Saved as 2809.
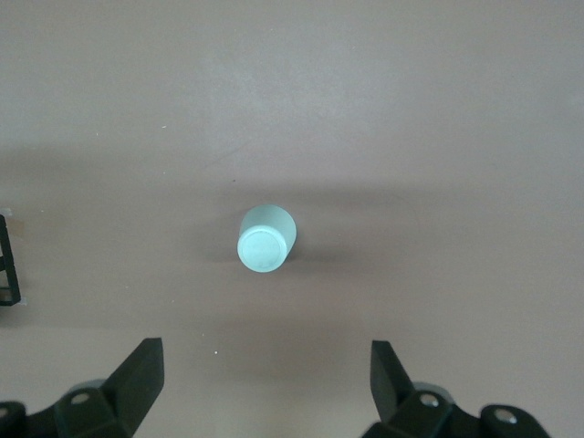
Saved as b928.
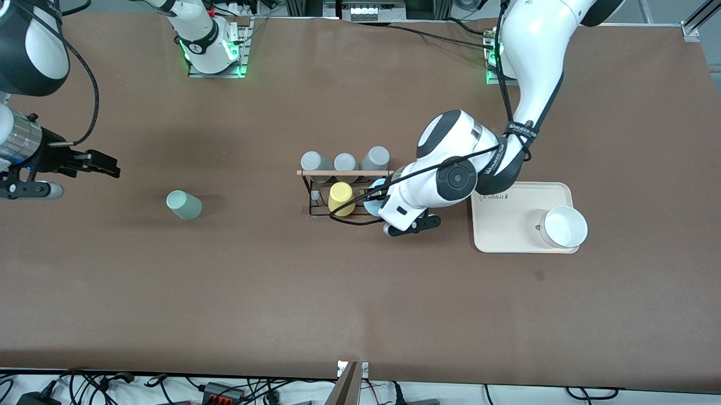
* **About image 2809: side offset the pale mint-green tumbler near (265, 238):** Left 19 mm
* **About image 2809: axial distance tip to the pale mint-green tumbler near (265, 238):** 236 mm
